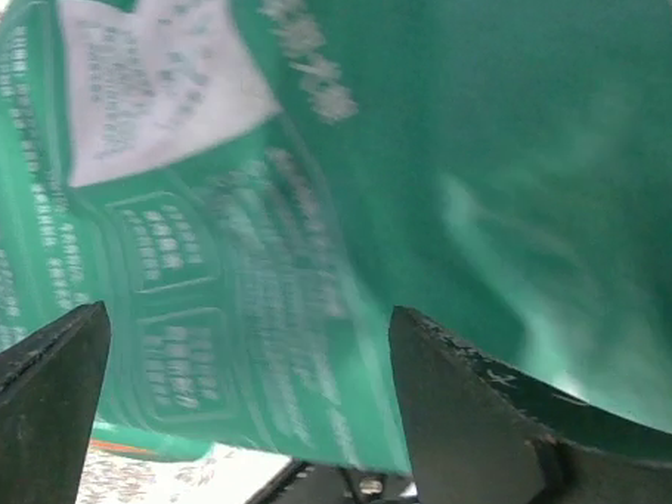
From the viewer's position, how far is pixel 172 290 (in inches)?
6.74

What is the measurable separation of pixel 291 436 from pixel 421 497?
4.9cm

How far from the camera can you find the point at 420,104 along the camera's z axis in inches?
5.21

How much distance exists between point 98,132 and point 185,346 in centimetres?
6.3

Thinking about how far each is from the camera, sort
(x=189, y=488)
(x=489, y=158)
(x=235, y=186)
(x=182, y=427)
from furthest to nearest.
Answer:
(x=189, y=488), (x=182, y=427), (x=235, y=186), (x=489, y=158)

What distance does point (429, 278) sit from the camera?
146 millimetres

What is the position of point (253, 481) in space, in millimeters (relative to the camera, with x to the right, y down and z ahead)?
(-61, 167, 461)

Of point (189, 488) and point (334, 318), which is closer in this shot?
point (334, 318)

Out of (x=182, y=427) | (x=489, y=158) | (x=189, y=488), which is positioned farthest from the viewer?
(x=189, y=488)

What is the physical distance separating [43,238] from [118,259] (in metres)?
0.026

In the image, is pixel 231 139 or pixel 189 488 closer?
pixel 231 139

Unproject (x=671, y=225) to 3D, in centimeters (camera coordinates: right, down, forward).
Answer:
(5.9, -0.5, 12.1)

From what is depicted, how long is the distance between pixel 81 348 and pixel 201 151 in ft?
0.186

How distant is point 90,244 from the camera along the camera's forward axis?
0.177 meters

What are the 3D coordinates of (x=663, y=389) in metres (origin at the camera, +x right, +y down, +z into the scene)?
(0.063, 0.027, 0.133)

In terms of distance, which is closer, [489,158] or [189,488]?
[489,158]

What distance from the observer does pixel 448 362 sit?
11.2cm

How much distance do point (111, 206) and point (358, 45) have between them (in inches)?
3.22

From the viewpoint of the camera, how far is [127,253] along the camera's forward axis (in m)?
0.173

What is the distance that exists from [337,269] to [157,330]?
58 mm

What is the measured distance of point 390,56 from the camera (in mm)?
132

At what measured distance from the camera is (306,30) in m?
0.135

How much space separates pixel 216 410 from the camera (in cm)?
17.1
